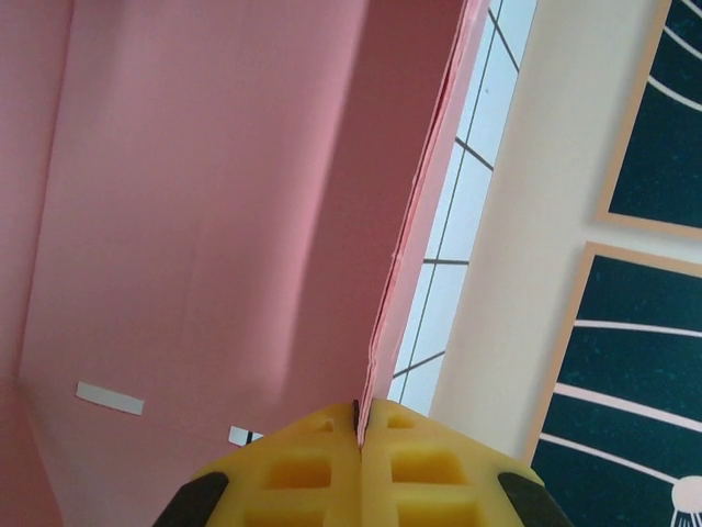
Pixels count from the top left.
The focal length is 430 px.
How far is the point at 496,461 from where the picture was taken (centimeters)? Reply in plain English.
Looks like 6.5 centimetres.
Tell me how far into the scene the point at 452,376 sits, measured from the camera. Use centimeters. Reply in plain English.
Somewhere near 49.5 centimetres.
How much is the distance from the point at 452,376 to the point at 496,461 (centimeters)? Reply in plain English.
About 45.0 centimetres, straight-line.
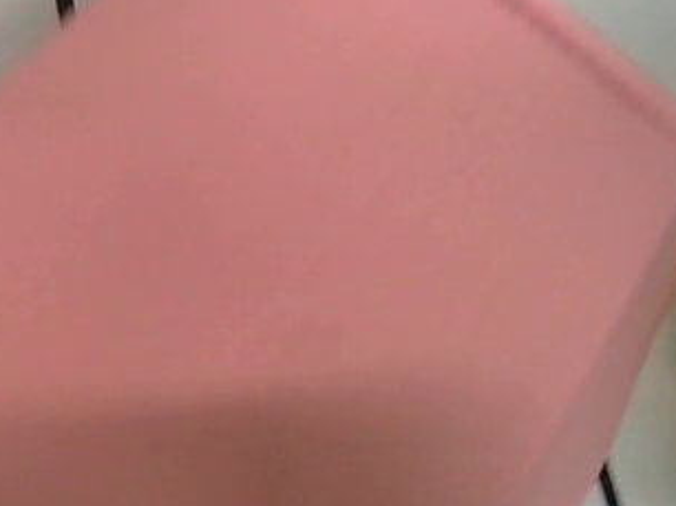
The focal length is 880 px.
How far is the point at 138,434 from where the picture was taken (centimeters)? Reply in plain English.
Looks like 11.3 centimetres.
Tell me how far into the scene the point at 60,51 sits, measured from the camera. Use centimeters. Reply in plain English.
Somewhere near 13.6 centimetres.
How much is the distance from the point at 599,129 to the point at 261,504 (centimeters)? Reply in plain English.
About 9.6 centimetres, straight-line.
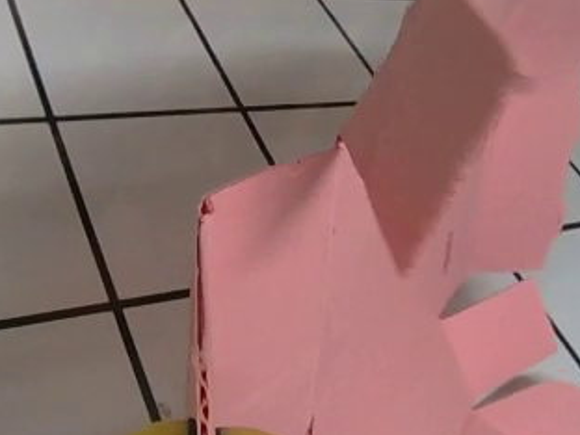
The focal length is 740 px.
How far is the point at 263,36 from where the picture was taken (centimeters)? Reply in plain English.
Looks like 42.4 centimetres.
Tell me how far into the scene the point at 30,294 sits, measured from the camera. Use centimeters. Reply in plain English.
Somewhere near 26.2 centimetres.
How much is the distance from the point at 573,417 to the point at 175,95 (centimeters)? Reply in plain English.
About 22.7 centimetres, straight-line.
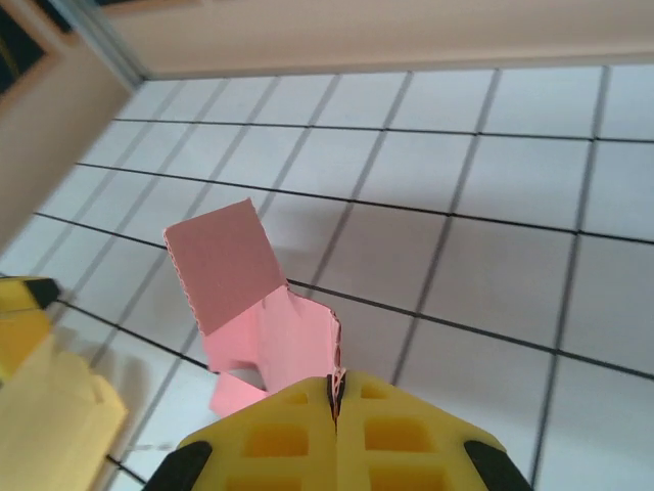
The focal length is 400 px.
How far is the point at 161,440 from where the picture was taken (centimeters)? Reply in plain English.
Looks like 34.1 centimetres.
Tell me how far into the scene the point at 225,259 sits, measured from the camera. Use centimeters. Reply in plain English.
Somewhere near 14.7 centimetres.
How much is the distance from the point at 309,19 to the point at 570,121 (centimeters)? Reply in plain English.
About 34.7 centimetres, straight-line.
